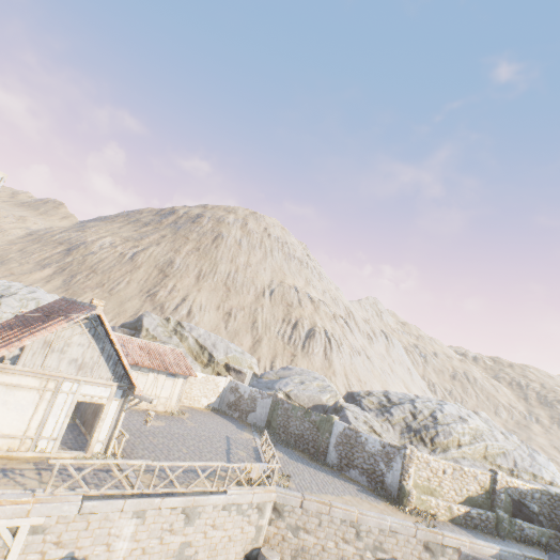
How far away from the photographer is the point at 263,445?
23.2m

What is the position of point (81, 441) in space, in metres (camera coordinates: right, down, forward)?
(-9.23, 7.53, 16.32)

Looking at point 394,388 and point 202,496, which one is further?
point 394,388

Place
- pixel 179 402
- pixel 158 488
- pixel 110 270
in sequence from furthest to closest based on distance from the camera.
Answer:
pixel 110 270, pixel 179 402, pixel 158 488

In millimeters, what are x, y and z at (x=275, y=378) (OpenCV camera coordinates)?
(-499, 10663, 37657)

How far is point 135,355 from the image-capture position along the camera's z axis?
25.3 meters

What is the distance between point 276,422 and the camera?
29.9m

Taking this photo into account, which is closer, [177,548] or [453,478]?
[177,548]

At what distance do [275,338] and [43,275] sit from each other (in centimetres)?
4437

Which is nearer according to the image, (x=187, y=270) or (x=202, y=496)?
(x=202, y=496)

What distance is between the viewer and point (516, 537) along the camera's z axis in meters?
20.6

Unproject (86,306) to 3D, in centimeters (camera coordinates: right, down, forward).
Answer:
(-864, 116, 1528)

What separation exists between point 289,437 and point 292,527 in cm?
1135

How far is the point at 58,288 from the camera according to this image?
59974 millimetres

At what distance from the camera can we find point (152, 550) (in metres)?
13.2

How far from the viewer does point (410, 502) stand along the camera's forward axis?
798 inches

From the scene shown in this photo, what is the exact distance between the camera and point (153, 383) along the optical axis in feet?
85.3

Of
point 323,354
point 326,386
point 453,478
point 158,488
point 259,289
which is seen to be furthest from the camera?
point 259,289

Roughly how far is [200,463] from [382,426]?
19.0m

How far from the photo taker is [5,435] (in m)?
13.0

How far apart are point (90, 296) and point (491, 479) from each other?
58948mm

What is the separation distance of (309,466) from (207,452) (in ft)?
24.1

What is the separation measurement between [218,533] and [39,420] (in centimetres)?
875
